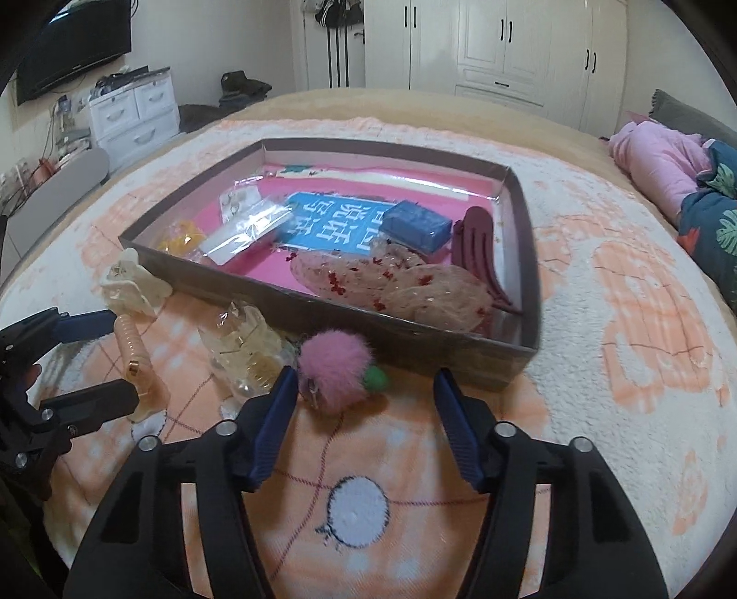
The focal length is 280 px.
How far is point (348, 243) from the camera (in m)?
0.201
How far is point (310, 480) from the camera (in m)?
0.098
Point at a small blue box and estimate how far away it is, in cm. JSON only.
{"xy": [408, 223], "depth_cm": 17.7}
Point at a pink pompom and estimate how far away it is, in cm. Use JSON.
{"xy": [336, 358], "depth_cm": 10.9}
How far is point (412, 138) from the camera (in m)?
0.376
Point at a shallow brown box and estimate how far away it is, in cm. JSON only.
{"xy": [484, 362], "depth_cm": 11.2}
